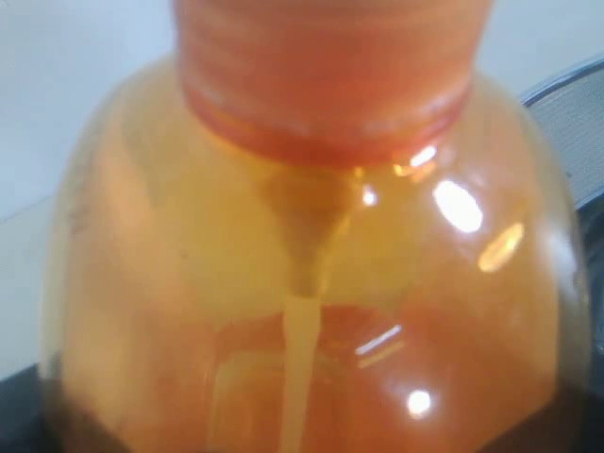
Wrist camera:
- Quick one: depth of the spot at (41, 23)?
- roughly 0.37 m
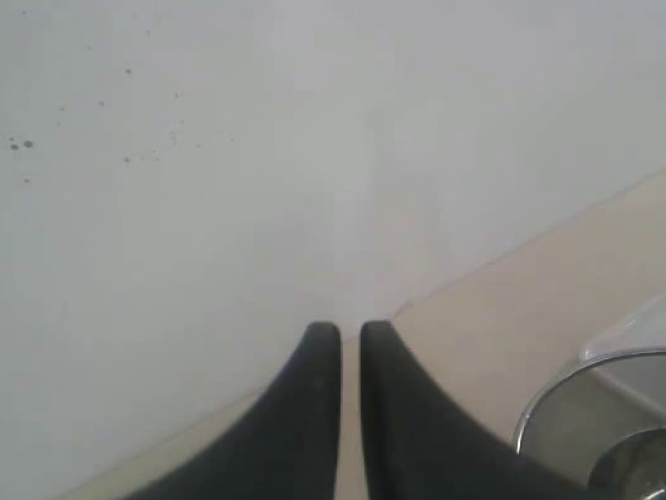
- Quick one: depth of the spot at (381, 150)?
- roughly 0.62 m
